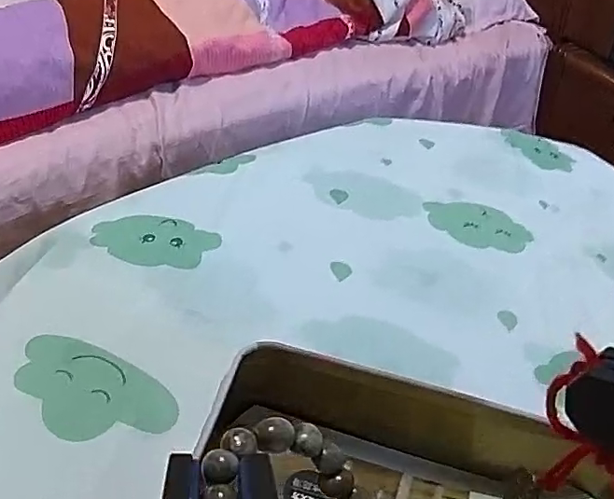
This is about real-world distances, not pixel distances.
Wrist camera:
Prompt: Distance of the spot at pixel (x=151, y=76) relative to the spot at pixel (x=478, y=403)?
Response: They're about 68.9 cm apart.

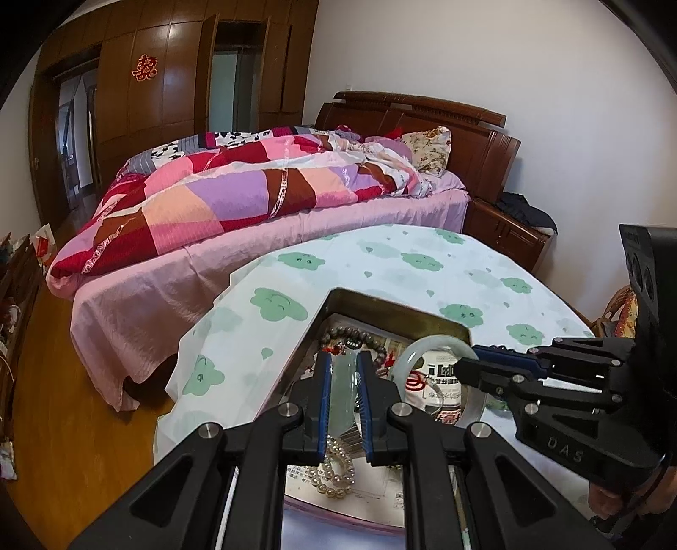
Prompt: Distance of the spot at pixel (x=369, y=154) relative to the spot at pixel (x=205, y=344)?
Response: They're about 135.5 cm apart.

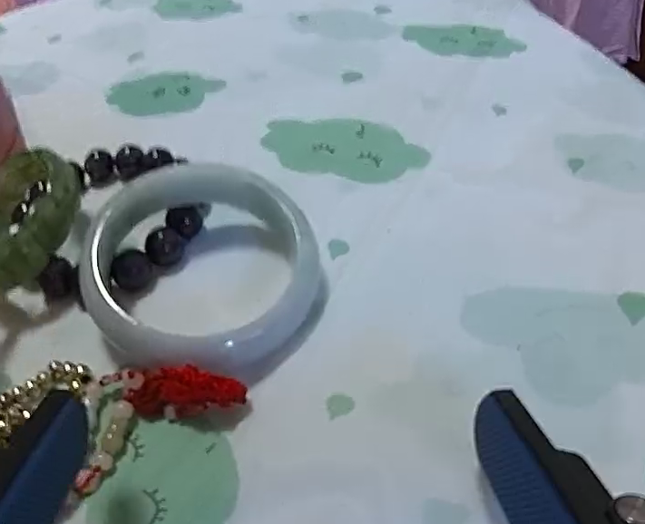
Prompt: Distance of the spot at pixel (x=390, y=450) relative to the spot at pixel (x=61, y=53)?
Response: They're about 32.1 cm apart.

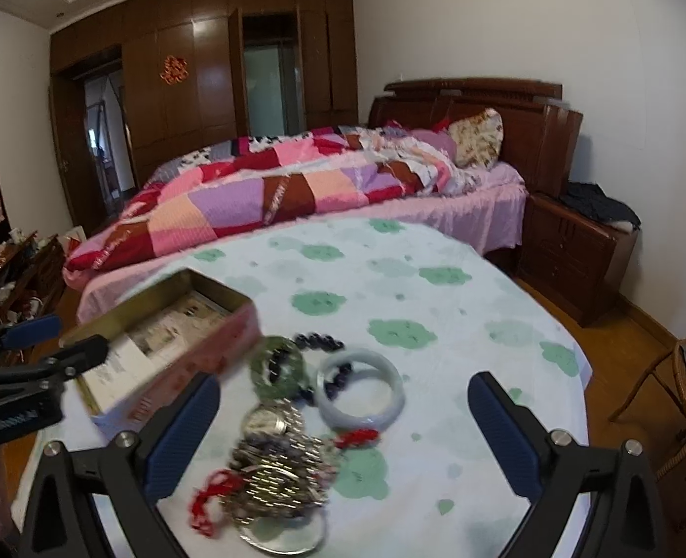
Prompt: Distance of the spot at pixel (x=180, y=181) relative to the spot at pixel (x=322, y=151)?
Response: They're about 62.9 cm apart.

